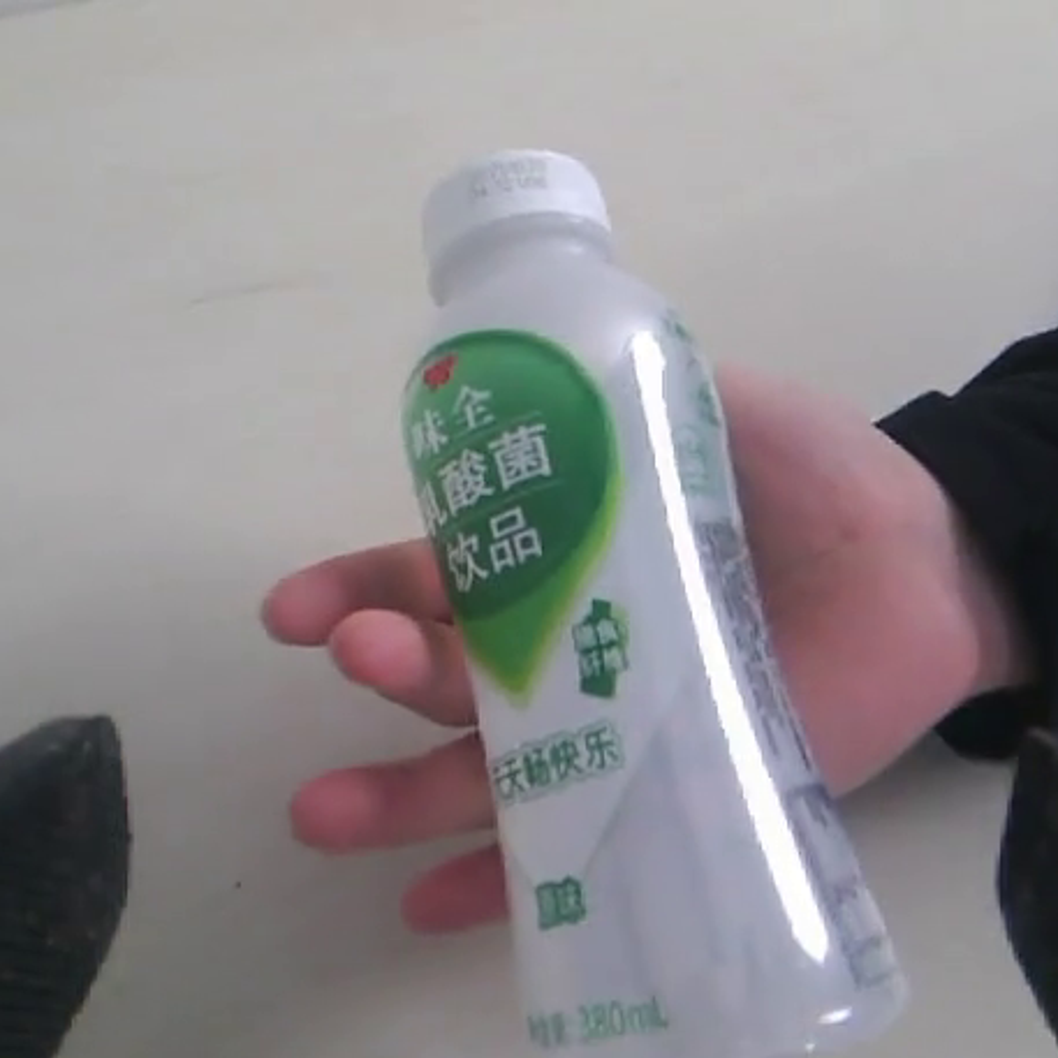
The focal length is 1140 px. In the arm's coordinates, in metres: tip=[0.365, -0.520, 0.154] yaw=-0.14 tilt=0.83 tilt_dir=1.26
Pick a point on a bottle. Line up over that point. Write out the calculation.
Bottle: pixel (700, 936)
Where the gripper would land: (503, 891)
Error right in the picture ≈ 0.025 m
Error up in the picture ≈ -0.008 m
Picture right, in the arm's axes = (cos(yaw), sin(yaw)) = (cos(-0.14), sin(-0.14)) = (0.990, -0.140)
Picture up, in the arm's axes = (-sin(yaw), cos(yaw)) = (0.140, 0.990)
Move = error right × picture right + error up × picture up = 0.025 × (0.990, -0.140) + (-0.008) × (0.140, 0.990) = (0.024, -0.011) m
Goal = tip + move = (0.365, -0.520) + (0.024, -0.011) = (0.389, -0.531) m
Distance to move = √(0.024² + (-0.011)²) = 0.026 m
Lined up to begin with (within 0.02 m)? 0.026 ≥ 0.02, so no
